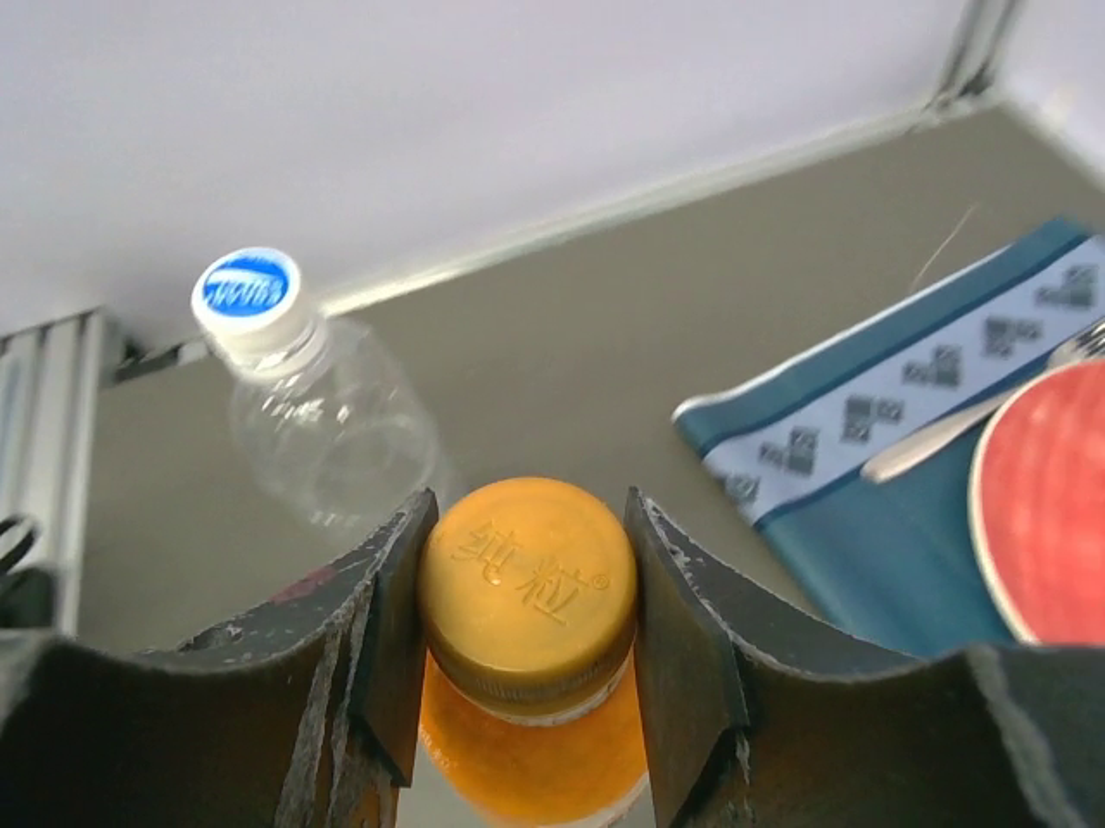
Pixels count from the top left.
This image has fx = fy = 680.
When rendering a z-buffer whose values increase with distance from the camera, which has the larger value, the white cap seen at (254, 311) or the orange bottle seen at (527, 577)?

The white cap.

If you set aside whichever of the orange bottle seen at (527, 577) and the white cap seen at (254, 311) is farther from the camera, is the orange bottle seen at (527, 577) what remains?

Yes.

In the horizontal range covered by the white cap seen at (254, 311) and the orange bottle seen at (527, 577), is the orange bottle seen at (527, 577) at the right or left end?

Right.

